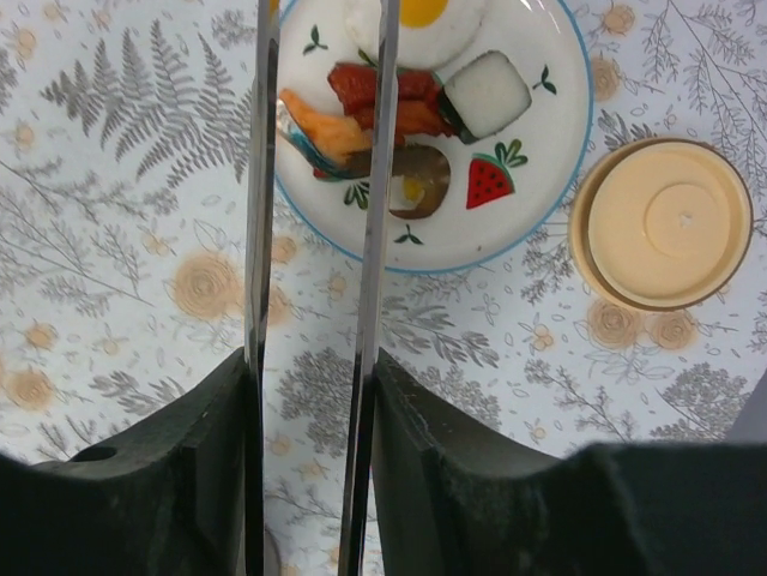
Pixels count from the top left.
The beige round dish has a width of 114 mm.
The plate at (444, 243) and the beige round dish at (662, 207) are 143 mm apart.
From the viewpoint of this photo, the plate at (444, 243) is 335 mm away.
